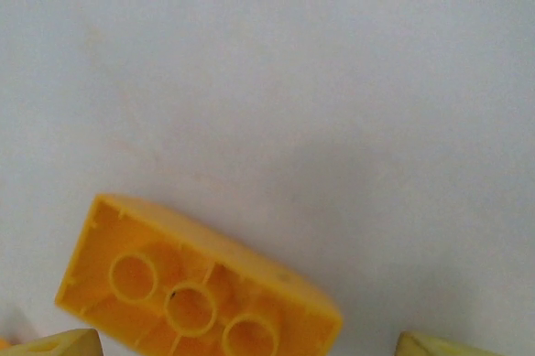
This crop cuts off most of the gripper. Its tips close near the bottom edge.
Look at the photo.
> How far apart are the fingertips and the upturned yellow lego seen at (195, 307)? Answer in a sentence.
The straight-line distance between the gripper tips and the upturned yellow lego seen at (195, 307) is 2 cm.
